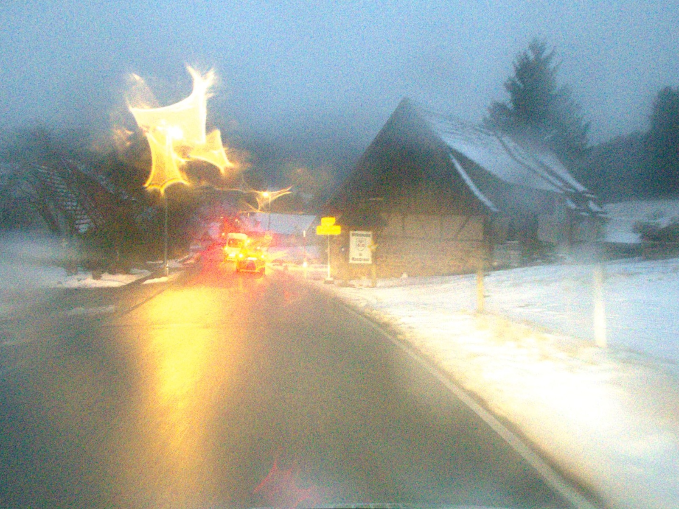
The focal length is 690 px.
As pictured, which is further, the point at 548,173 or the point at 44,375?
the point at 548,173

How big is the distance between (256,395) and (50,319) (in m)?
10.2

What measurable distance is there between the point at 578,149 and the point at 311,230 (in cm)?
3637

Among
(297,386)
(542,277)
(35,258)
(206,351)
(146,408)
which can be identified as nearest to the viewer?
(146,408)

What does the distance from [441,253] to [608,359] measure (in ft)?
81.8

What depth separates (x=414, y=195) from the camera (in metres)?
33.5

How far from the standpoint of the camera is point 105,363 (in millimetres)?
9168

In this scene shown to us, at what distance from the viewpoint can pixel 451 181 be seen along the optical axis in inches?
1280

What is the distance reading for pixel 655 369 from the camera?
7212mm

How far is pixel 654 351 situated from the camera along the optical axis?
30.3ft

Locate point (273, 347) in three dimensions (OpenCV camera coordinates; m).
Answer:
(-1.01, 1.34, 10.44)

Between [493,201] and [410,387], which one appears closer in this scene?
[410,387]

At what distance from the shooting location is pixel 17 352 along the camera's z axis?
34.5ft

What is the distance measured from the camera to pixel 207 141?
5274 centimetres

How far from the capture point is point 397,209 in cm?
3399

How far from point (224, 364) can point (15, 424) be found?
300 cm

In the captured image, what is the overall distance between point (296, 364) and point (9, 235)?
36658 mm

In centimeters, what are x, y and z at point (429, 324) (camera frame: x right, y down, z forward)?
(172, 127, 1307)

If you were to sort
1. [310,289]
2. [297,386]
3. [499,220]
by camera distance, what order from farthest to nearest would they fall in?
[499,220]
[310,289]
[297,386]

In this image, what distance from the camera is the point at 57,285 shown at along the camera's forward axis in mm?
28647

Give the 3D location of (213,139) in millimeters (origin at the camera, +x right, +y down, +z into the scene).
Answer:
(-9720, -8414, 52873)

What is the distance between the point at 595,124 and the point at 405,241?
33.3 meters

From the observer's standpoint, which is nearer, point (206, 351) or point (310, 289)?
point (206, 351)
